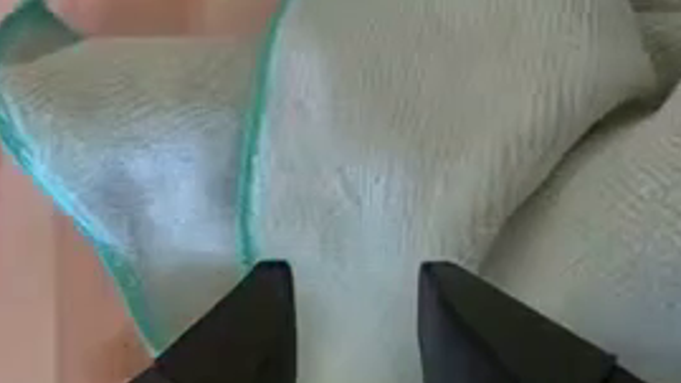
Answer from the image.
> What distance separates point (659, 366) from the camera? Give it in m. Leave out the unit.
0.18
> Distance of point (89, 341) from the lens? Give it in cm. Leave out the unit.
25
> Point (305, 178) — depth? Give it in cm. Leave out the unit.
20
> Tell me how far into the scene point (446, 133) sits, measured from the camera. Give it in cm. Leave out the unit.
18
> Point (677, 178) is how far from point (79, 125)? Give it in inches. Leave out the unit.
6
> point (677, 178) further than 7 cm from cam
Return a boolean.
true
